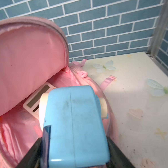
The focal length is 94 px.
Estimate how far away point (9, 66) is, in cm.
18.1
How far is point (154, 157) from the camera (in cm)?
21.4
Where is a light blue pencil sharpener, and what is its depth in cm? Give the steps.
Location: (75, 127)
Endpoints: (42, 129), (103, 125)
Size in the image = sqrt((103 - 42)**2 + (129 - 125)**2) = 61 px
Physical size ~ 5.6 cm
Distance from the camera = focal length * physical size / size in the image = 94 * 5.6 / 61 = 8.6 cm
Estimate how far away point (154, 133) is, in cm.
24.4
